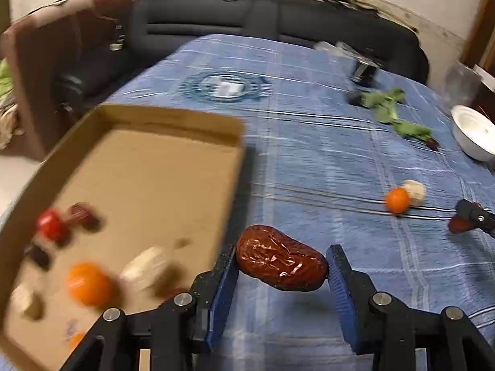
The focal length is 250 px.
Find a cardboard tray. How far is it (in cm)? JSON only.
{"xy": [156, 171], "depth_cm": 23.7}
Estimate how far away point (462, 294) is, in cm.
19.8
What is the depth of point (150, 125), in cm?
26.9
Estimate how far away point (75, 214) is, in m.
0.163
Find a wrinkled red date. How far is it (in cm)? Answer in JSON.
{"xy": [269, 256], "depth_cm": 10.8}
